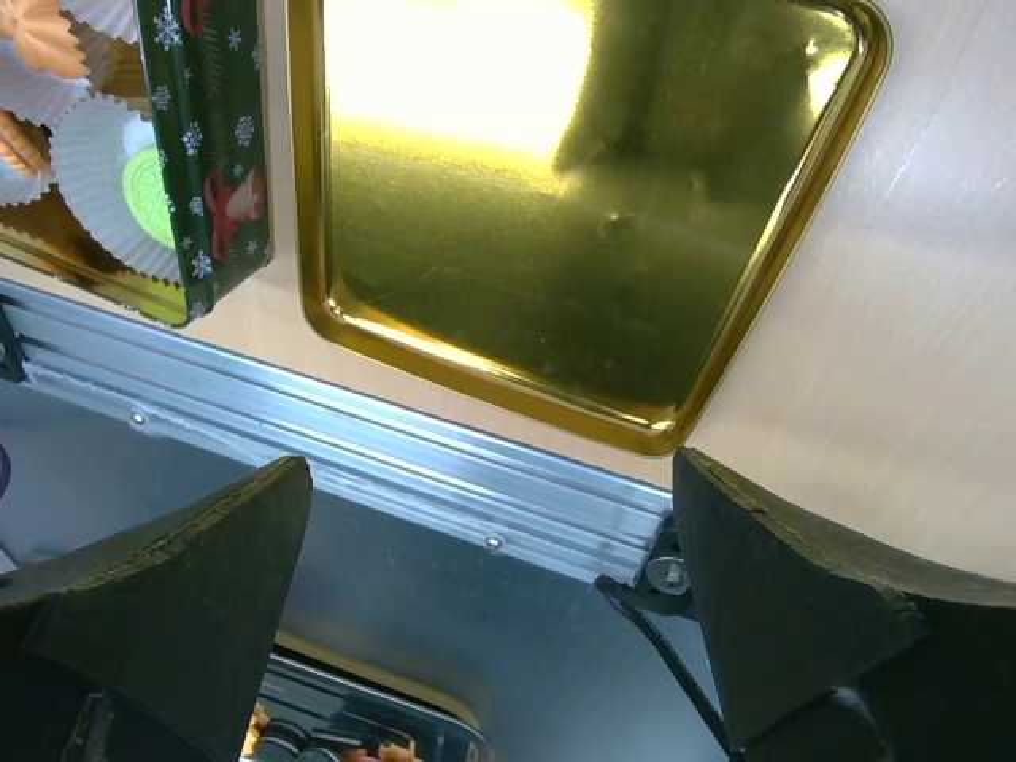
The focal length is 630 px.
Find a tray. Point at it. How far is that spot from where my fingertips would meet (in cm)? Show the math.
Where the fingertips would meet: pixel (488, 467), depth ≈ 14.9 cm
Tray: pixel (559, 197), depth ≈ 22.4 cm
Forward = object depth - fingertip depth = 22.4 - 14.9 = 7.5 cm
Right of the fingertips ≈ 2.3 cm
Down from the fingertips ≈ -8.6 cm
Total distance = sqrt(forward^2 + right^2 + down^2) = sqrt(7.5^2 + 2.3^2 + (-8.6)^2) = 11.6 cm
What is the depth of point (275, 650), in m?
0.506
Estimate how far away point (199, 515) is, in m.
0.103
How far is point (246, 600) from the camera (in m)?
0.112
